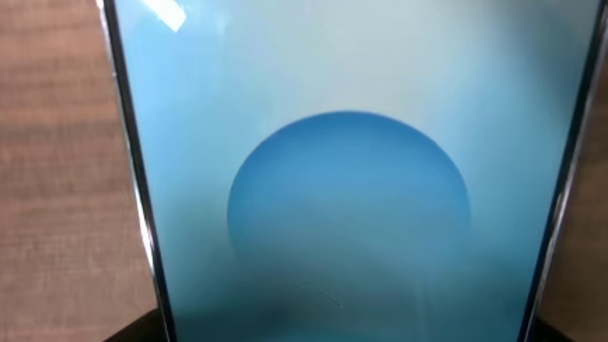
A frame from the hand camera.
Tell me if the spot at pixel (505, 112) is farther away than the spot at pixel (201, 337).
No
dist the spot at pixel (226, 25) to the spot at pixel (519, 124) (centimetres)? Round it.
Close to 5 centimeters.
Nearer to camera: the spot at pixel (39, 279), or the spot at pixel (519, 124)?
The nearer one is the spot at pixel (519, 124).
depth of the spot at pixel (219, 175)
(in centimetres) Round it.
I'd say 7 centimeters.
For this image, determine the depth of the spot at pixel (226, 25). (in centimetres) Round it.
Roughly 6 centimeters from the viewpoint.
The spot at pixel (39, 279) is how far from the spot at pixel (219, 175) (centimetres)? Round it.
5 centimeters
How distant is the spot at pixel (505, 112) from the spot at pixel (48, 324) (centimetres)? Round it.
Somewhere around 10 centimeters.
